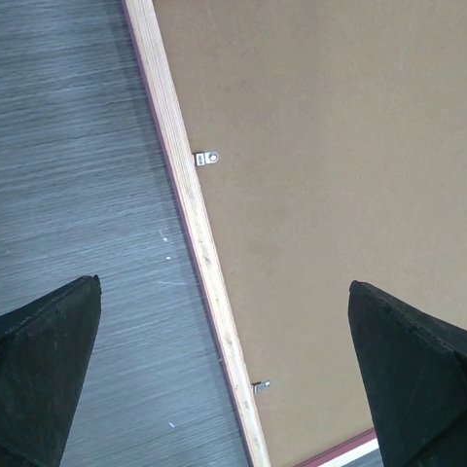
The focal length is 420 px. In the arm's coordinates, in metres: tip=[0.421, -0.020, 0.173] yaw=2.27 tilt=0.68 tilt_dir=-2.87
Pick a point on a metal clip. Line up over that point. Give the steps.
Metal clip: at (205, 158)
Spot straight below the gripper: (155, 206)
Gap right in the image: about 0.035 m
Gap up in the image: about 0.034 m
Image right, in the arm's axes = (cos(yaw), sin(yaw)) = (cos(2.27), sin(2.27)) = (-0.644, 0.765)
Image up, in the arm's axes = (-sin(yaw), cos(yaw)) = (-0.765, -0.644)
Move = gap right * image right + gap up * image up = 0.035 * (-0.644, 0.765) + 0.034 * (-0.765, -0.644) = (-0.049, 0.005) m
New position = tip + move = (0.421, -0.020) + (-0.049, 0.005) = (0.372, -0.015) m
Length of the move = sqrt((-0.049)^2 + 0.005^2) = 0.049 m
Lined up before moving (within 0.02 m)? 0.049 >= 0.02, so no
